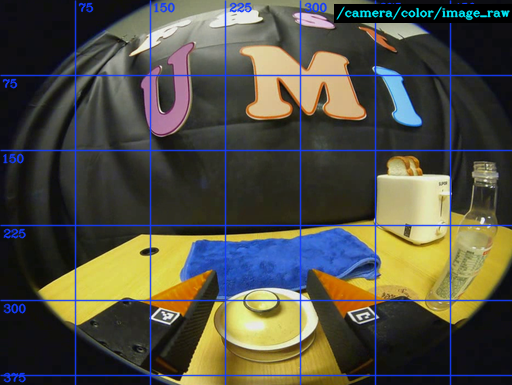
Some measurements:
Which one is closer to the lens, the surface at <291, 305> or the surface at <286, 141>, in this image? the surface at <291, 305>
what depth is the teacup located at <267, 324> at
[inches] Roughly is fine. roughly 4 inches
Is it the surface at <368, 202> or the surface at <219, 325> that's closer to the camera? the surface at <219, 325>
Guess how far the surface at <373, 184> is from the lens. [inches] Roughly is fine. roughly 17 inches
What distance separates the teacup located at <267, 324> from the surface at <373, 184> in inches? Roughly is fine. roughly 19 inches
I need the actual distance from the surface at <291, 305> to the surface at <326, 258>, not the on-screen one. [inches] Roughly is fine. roughly 6 inches
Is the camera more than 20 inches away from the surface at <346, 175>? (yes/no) no
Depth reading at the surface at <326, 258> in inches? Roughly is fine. roughly 9 inches
